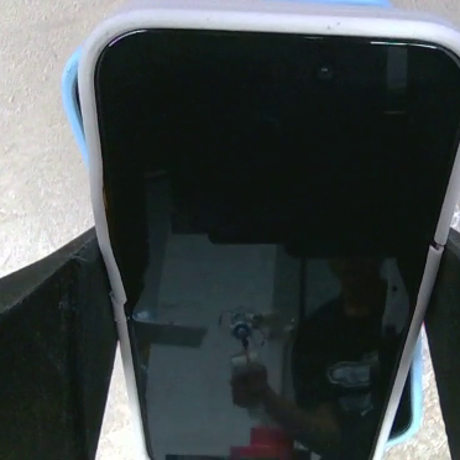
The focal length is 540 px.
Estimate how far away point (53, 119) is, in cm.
20.4
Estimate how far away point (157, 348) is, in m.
0.13
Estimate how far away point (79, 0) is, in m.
0.20
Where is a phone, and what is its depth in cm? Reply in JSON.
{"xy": [278, 113], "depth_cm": 9.5}
